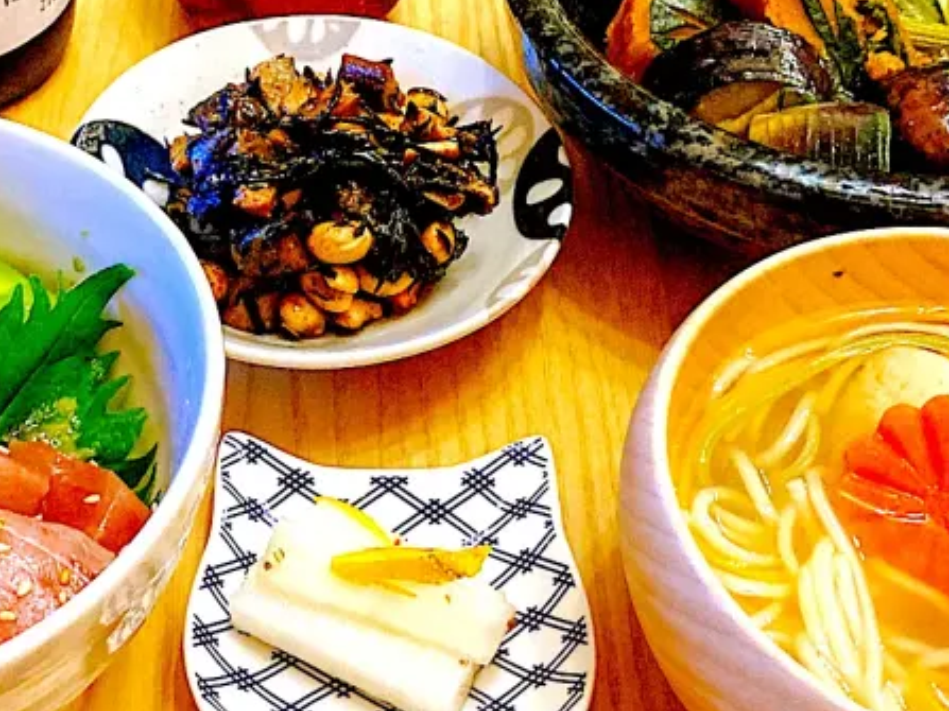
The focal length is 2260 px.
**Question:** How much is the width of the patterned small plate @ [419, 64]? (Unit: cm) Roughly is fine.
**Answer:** Approximately 10 cm

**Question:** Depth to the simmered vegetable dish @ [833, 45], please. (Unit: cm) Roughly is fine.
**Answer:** Approximately 50 cm

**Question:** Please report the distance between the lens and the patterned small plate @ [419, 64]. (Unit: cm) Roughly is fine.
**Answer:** Approximately 51 cm

